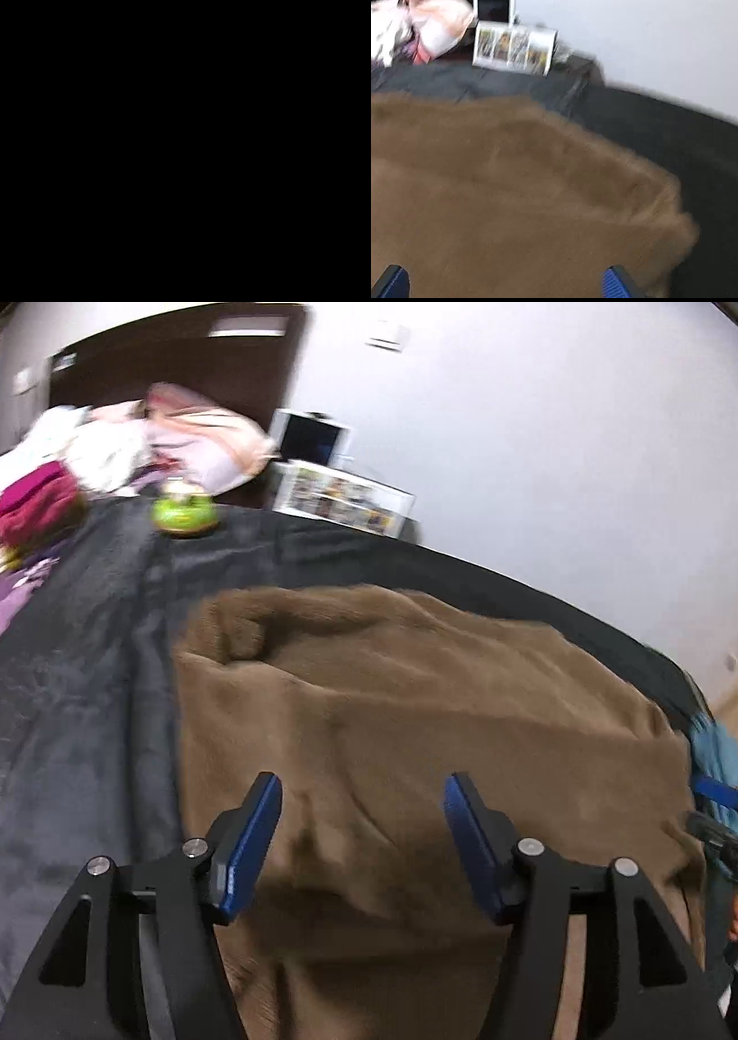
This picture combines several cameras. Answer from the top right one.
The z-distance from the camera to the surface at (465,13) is 100.6 cm.
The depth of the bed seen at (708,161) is 32.2 cm.
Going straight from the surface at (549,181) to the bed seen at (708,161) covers 21.1 cm.
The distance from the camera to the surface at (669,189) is 22.7 cm.
